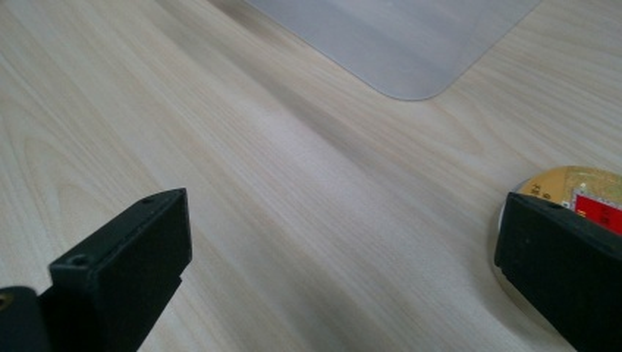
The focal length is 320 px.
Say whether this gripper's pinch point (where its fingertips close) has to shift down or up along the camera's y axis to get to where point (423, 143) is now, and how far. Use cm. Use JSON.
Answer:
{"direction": "up", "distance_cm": 2.4}

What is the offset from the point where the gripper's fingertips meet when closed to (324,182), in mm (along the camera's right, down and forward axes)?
(-1, -3, 51)

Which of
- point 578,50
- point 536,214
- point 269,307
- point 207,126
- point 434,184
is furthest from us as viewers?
point 578,50

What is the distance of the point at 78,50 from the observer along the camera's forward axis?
21.5 cm

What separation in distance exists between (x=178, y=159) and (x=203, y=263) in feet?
0.196

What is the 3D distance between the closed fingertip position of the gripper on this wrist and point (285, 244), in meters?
0.049

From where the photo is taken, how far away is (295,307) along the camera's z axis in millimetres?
136

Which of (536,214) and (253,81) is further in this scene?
(253,81)

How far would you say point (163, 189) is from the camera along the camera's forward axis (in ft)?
0.536

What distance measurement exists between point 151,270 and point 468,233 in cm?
13.4

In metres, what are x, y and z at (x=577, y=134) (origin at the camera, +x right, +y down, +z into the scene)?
(0.146, -0.023, 0.174)

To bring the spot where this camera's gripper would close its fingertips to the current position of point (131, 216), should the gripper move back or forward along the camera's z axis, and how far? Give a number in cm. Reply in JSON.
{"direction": "back", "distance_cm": 4.1}

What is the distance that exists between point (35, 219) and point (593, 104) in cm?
30.7

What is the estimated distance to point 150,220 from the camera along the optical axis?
2.78 inches

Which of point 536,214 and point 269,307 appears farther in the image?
point 269,307

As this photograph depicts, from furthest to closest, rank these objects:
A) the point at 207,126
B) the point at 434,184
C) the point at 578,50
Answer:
1. the point at 578,50
2. the point at 207,126
3. the point at 434,184

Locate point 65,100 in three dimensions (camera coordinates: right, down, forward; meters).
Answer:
(-0.150, -0.046, 0.194)

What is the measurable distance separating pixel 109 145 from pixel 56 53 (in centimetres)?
9.6

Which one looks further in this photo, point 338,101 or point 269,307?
point 338,101

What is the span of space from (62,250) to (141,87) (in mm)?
103

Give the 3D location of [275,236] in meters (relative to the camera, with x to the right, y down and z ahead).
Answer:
(-0.017, 0.029, 0.150)

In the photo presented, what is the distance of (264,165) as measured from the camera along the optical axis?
16.9 centimetres

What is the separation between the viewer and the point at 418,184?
0.161 meters

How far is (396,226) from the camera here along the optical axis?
151 mm

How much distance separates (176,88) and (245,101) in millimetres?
45

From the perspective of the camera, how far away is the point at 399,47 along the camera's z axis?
0.684 feet

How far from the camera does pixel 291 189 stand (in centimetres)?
16.2
